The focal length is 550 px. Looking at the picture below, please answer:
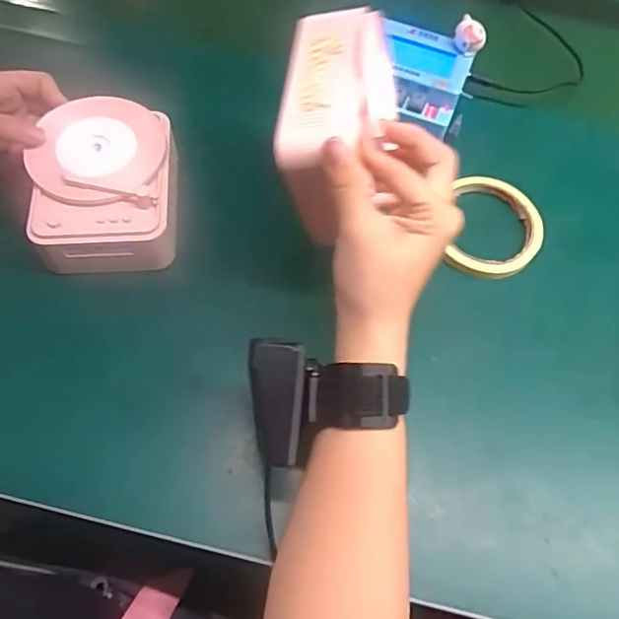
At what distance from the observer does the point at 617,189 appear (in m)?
0.482

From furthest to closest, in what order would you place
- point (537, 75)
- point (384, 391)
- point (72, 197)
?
point (537, 75), point (72, 197), point (384, 391)

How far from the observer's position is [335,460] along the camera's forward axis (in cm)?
30.4

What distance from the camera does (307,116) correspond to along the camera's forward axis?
309 millimetres

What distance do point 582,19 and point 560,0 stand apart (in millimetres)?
37

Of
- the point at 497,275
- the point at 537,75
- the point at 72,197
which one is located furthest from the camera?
the point at 537,75

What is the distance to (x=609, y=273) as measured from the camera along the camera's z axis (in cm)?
44.5

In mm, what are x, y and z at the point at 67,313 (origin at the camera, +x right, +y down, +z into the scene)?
(-179, 3, 410)

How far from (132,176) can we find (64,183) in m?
0.047

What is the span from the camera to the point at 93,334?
40.9 centimetres

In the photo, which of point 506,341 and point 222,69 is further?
point 222,69

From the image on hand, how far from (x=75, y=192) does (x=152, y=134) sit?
0.245ft

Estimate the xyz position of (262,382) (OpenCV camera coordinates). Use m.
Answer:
(-0.026, 0.041, 0.308)

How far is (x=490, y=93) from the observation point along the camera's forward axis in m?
0.515

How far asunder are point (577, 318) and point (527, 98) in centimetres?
22.0

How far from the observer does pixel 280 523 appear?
35.1cm

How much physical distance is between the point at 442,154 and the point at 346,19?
103 millimetres

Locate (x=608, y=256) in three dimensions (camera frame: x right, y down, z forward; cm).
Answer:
(24.4, -4.3, 45.1)

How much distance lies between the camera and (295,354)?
30.6 centimetres

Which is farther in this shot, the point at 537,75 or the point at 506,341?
the point at 537,75

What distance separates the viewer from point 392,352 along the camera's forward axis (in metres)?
0.303

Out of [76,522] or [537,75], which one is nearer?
[76,522]

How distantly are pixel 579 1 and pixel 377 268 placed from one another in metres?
0.556
